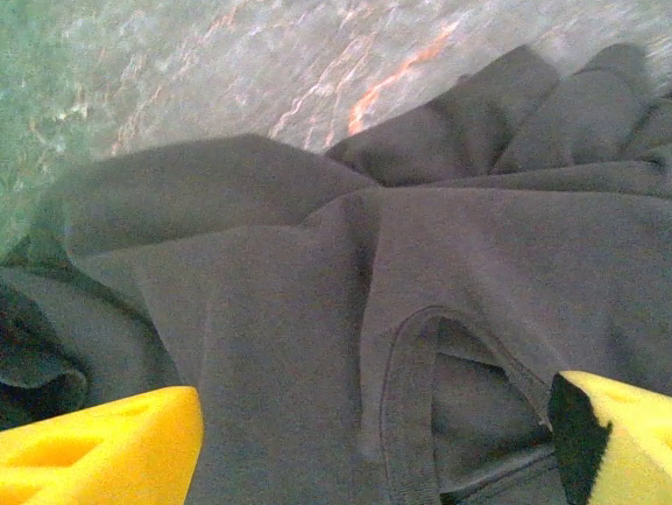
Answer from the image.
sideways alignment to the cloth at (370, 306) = Left 0.1 cm
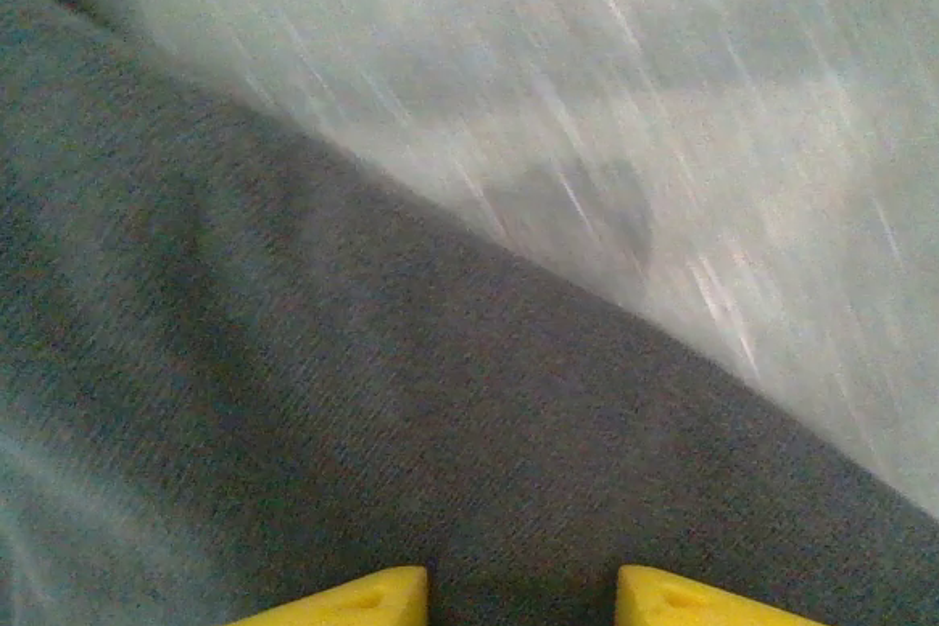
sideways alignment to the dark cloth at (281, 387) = Left 3.7 cm
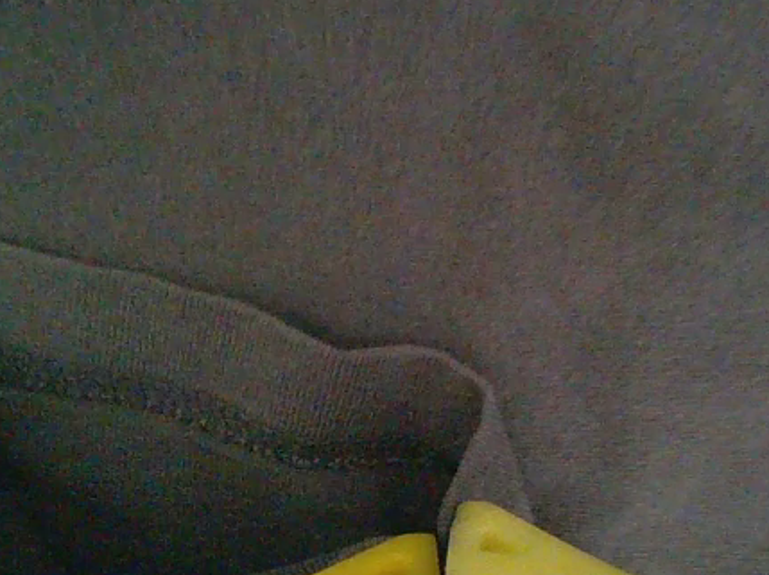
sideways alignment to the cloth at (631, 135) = Right 2.7 cm
